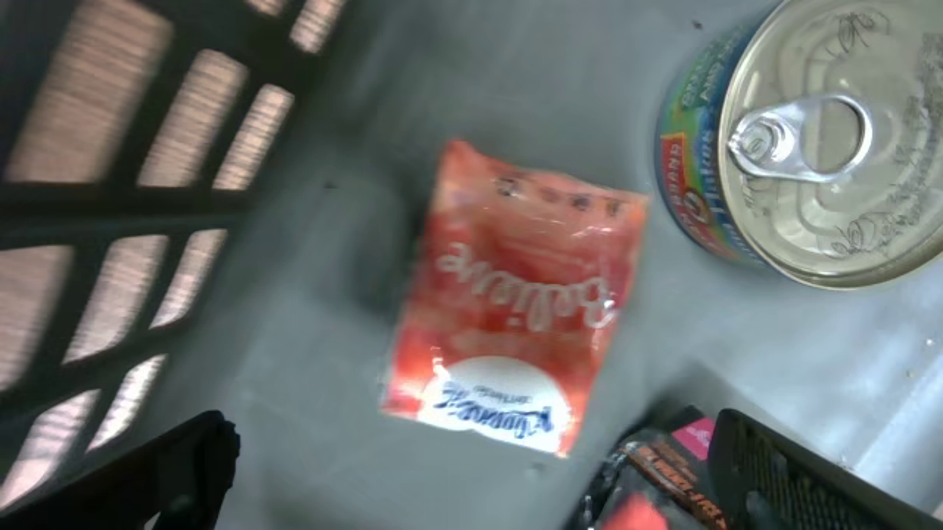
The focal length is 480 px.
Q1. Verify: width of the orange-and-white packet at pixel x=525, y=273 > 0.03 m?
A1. Yes

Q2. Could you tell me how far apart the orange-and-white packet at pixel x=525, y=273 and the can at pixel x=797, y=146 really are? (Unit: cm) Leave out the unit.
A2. 7.3

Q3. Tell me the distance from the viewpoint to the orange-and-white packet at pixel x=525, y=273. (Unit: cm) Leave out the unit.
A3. 11.0

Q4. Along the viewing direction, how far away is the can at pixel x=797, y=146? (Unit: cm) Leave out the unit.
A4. 11.3

